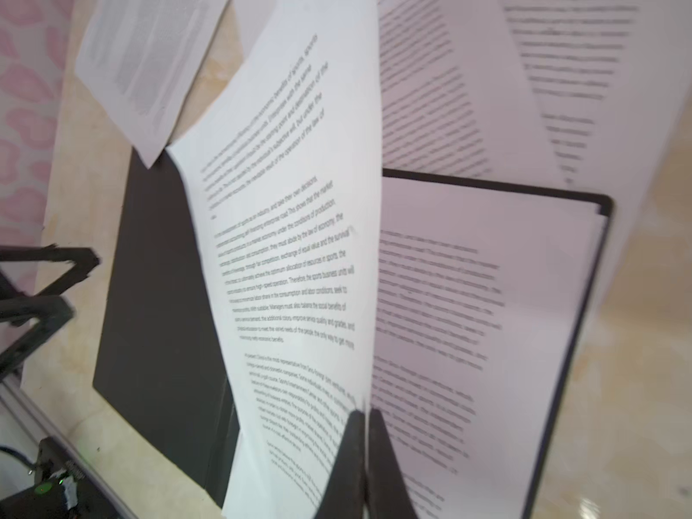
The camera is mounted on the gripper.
estimated 3D distance, pixel (340, 462) to pixel (33, 107)	31 inches
range to pixel (111, 344)	15 inches
depth at pixel (606, 215)	6 inches
Euclidean distance pixel (111, 344) to pixel (354, 405)	16 inches
camera range to pixel (354, 405)	4 inches
camera distance difference pixel (33, 107) vs pixel (654, 178)	16 inches
